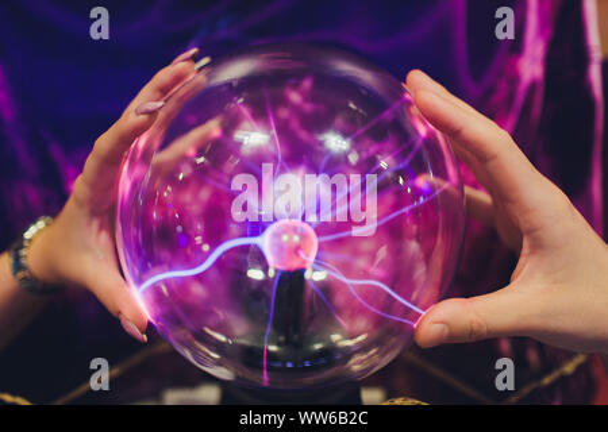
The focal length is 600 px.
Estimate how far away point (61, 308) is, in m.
0.542
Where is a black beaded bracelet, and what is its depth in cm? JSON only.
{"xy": [22, 259], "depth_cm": 45.9}
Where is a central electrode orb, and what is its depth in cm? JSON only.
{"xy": [289, 245], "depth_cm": 31.3}
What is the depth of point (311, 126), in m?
0.323
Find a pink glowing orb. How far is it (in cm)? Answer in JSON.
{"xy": [289, 218], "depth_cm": 31.1}
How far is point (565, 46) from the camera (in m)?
0.496
